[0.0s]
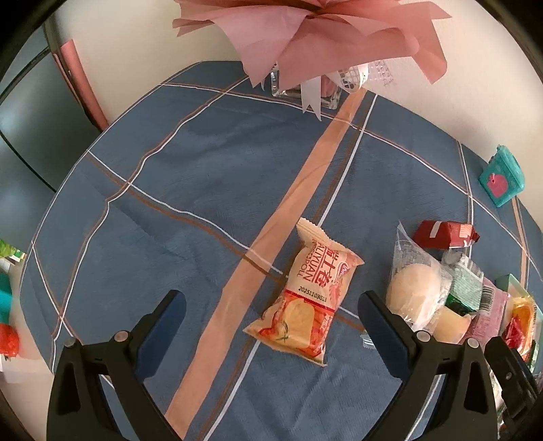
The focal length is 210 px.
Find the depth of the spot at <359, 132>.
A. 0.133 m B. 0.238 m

B

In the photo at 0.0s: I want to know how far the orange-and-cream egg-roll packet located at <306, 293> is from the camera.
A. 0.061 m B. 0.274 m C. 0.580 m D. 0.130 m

D

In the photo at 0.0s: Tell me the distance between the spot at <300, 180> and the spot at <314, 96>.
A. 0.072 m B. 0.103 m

B

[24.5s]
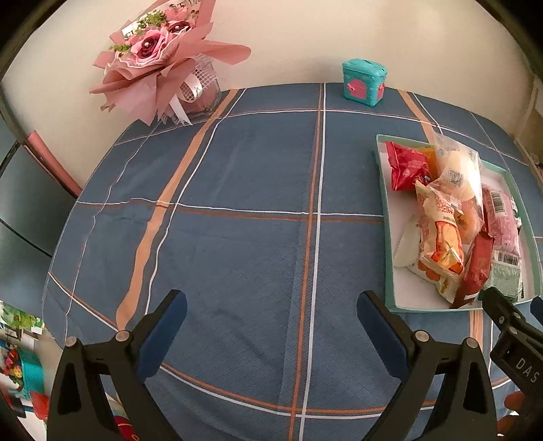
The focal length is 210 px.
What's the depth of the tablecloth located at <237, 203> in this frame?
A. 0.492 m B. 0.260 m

B

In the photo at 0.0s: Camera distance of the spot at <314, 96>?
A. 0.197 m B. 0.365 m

A

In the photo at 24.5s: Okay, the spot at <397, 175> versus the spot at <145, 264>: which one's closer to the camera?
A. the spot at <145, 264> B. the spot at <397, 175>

B

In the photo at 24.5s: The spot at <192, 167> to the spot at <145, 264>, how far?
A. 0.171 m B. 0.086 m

A

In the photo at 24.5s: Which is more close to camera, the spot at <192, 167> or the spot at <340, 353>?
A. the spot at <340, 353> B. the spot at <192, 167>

A

